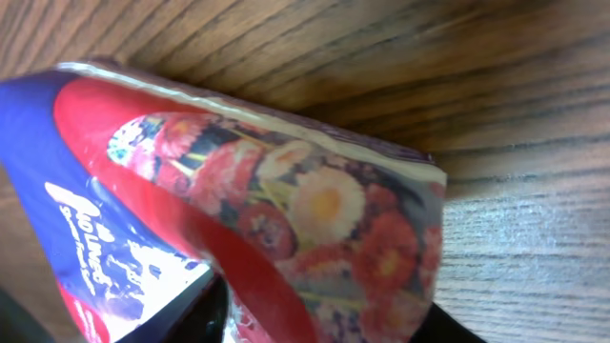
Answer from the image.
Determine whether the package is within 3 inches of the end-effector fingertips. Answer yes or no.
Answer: yes
